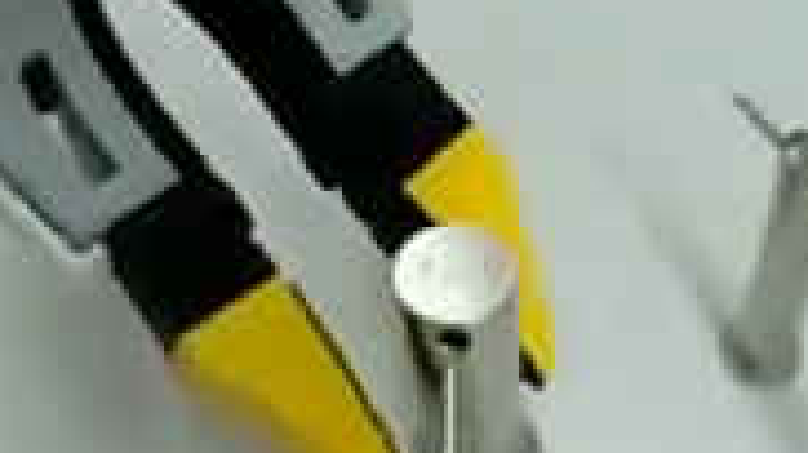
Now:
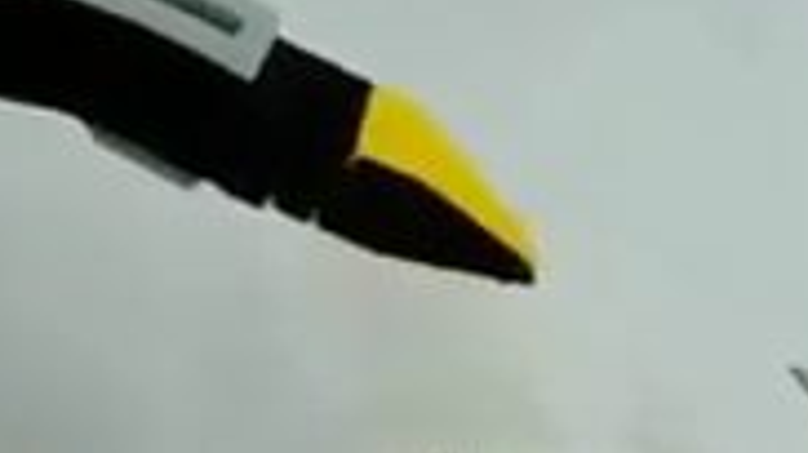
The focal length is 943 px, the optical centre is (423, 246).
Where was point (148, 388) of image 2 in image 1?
[228, 165]
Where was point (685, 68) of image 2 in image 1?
out of view
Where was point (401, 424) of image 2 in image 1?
hidden
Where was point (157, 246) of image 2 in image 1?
hidden
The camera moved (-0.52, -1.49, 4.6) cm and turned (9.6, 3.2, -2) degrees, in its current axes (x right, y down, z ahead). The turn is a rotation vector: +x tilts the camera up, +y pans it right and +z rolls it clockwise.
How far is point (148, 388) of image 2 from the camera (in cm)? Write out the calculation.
Match in image 1: (228, 165)
Lens distortion: too large to triangulate
Depth ~ 21.6 cm
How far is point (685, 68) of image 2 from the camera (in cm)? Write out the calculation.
Match in image 1: out of view, so can't triangulate
Depth ~ 31.9 cm
